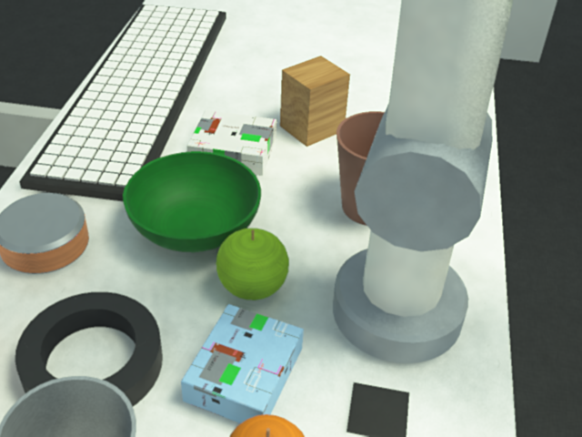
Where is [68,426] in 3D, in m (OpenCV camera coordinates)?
(-0.159, 0.149, 0.504)

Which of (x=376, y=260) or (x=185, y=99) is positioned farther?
(x=185, y=99)

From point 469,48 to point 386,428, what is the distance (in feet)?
0.946

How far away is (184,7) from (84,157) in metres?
0.414

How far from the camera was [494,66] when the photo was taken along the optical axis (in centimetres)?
45.8

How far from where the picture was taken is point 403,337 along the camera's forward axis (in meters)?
0.579

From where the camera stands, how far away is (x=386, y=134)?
510mm

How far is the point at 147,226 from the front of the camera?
698 millimetres

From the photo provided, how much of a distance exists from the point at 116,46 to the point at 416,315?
1.940ft

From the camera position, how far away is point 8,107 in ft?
6.990

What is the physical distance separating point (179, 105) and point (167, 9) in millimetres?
261

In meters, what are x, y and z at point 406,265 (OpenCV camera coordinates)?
(0.089, 0.036, 0.557)

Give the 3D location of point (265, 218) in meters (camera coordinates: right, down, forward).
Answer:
(-0.027, 0.000, 0.732)

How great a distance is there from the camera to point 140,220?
2.281 feet

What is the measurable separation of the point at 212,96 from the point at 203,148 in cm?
15.2

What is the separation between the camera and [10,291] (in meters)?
0.643

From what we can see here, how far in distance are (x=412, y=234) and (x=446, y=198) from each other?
42 millimetres

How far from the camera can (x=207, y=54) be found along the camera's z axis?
3.185 feet

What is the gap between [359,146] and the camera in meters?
0.739
